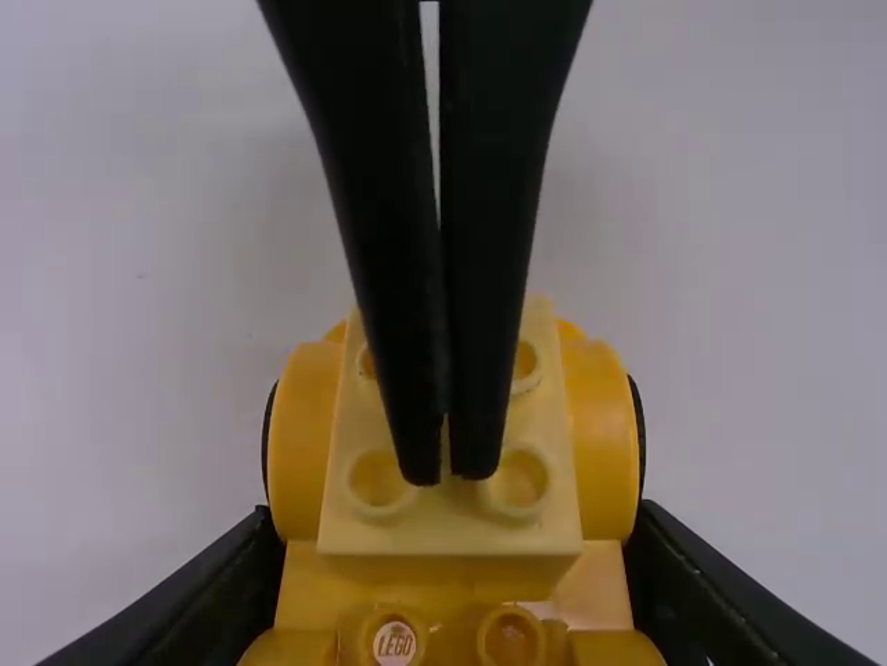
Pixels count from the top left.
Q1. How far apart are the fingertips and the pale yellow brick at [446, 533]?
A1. About 29 mm.

